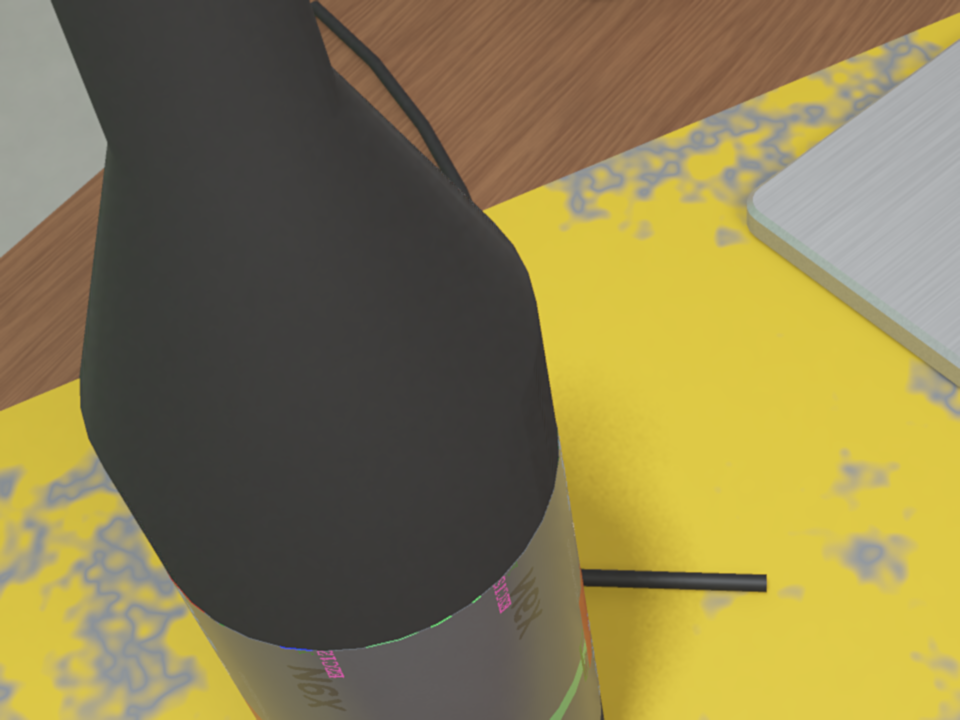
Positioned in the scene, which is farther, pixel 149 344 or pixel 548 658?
pixel 548 658

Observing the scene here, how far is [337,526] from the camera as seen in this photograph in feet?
0.728

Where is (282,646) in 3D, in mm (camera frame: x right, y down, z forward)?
(-33, 48, 253)

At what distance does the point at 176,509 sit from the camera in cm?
22.6

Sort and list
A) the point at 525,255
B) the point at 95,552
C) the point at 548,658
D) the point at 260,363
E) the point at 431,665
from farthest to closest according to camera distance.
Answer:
the point at 525,255 > the point at 95,552 > the point at 548,658 > the point at 431,665 > the point at 260,363

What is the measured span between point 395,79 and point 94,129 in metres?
1.100

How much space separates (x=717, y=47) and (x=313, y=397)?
37.0 cm

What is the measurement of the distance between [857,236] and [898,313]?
32 millimetres

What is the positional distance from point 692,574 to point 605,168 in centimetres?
16.2

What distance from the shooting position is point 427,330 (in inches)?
8.53

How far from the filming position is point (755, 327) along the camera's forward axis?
0.467 metres

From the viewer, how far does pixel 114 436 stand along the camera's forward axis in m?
0.229

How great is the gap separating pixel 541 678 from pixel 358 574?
74 mm

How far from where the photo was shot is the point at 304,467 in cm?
21.6

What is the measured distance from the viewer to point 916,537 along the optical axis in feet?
1.366

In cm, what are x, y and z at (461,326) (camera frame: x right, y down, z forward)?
(-0.3, -0.5, 22.2)

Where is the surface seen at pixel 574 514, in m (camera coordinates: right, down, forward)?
(0.027, 0.045, 0.435)

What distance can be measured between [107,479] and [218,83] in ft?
0.993

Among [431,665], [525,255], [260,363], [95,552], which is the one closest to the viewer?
[260,363]

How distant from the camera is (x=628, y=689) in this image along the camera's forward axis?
40.1 centimetres

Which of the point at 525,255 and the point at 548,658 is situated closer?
the point at 548,658

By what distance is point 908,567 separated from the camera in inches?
16.20

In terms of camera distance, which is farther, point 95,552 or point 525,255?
point 525,255
